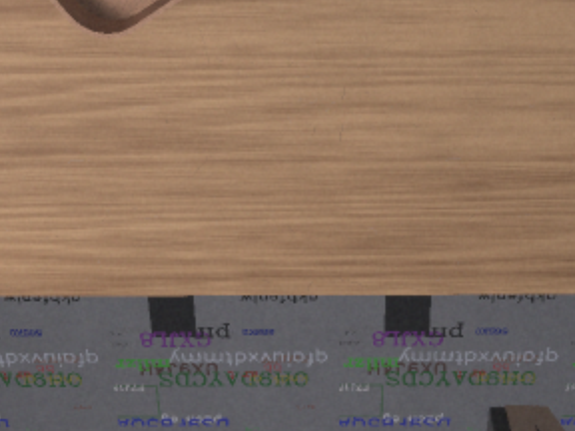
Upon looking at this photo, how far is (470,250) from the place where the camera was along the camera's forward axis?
22.73 inches

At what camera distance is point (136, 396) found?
1.837m

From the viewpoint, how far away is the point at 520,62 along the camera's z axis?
518 millimetres

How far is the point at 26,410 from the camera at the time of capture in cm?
186.2

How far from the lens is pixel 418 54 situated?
51.8 centimetres

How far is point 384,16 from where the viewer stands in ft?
1.667

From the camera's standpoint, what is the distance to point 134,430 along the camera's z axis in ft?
6.161

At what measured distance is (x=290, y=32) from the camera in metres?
0.514

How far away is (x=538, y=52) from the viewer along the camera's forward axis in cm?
51.5
